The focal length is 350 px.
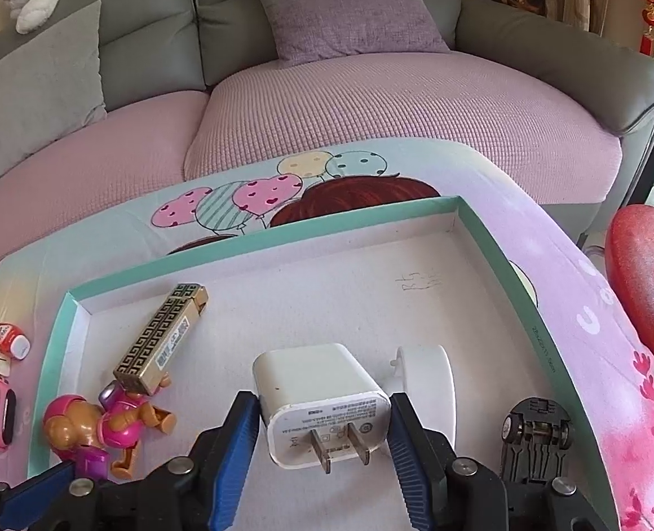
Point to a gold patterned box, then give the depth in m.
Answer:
(161,336), 0.167 m

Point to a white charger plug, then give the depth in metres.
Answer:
[321, 396], 0.102 metres

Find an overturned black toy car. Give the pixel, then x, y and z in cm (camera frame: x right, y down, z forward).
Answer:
(534, 438), at (9.1, 7.1, 11.7)

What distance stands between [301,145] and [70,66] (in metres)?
0.687

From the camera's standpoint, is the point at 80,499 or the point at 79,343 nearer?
the point at 80,499

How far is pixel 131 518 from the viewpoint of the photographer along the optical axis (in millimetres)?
53

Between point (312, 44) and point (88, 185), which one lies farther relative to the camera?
point (312, 44)

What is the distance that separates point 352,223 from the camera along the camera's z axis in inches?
8.56

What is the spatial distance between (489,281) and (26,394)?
34.3cm

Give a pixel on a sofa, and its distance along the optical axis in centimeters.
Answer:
[312,98], 46.5 centimeters

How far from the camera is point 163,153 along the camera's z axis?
0.459 meters

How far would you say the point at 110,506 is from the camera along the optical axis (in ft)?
0.179

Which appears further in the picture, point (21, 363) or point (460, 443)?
point (21, 363)

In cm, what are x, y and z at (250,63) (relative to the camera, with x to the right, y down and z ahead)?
(-18.3, -50.9, 74.6)

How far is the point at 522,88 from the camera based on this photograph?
0.514 metres

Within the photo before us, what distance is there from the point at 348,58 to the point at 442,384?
70.7 centimetres

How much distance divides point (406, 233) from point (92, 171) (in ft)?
1.572

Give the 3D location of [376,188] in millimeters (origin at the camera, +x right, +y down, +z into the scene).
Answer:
(41, -64, 283)

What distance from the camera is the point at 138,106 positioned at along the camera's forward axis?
66.0 cm

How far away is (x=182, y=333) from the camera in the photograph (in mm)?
183

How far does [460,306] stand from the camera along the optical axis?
19.3cm
